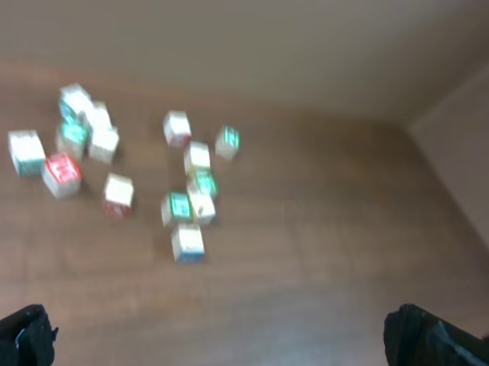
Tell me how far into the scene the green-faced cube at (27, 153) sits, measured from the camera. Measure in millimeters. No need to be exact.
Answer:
402 mm
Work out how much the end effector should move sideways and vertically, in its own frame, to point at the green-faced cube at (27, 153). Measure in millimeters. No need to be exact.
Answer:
left by 224 mm, then down by 59 mm
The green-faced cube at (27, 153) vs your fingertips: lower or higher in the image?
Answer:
higher
